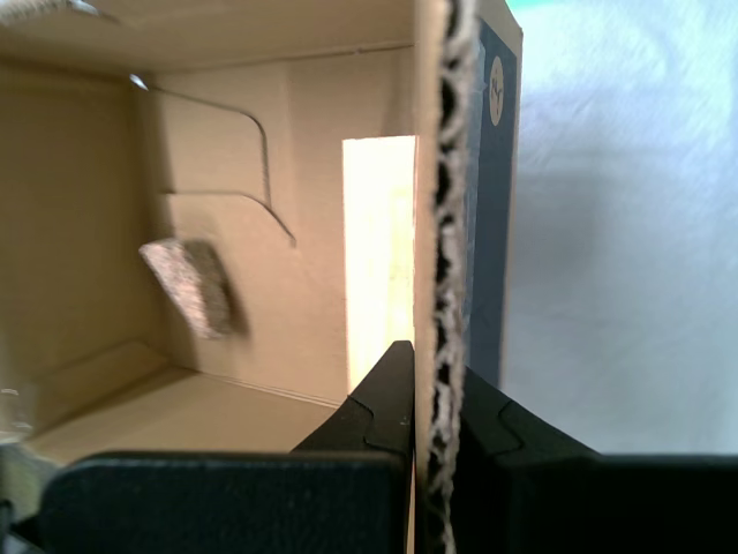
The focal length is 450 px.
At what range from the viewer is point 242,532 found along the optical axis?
0.120 feet

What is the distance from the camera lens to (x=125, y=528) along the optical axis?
36mm

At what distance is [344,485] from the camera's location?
0.115 feet

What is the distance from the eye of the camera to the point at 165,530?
1.44 inches

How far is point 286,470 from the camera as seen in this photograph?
35 millimetres

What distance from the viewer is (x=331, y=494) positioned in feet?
0.116

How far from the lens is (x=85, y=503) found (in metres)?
0.036

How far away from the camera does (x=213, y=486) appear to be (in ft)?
0.115

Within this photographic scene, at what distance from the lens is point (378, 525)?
3.6 cm
